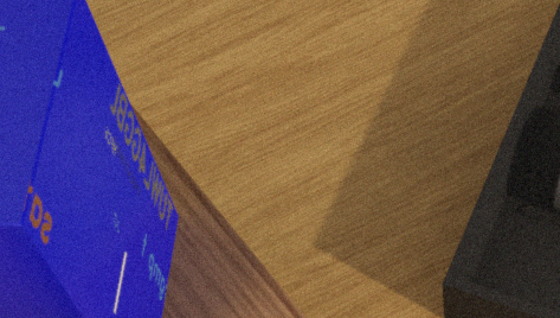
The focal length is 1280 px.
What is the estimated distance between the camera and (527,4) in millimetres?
1313

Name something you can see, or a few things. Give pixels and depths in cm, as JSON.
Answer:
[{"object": "box", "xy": [46, 197], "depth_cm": 40.2}]

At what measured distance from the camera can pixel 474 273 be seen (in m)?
1.160

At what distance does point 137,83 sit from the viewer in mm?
1328

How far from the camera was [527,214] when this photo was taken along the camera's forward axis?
3.881 ft

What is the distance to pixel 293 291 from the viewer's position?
46.55 inches
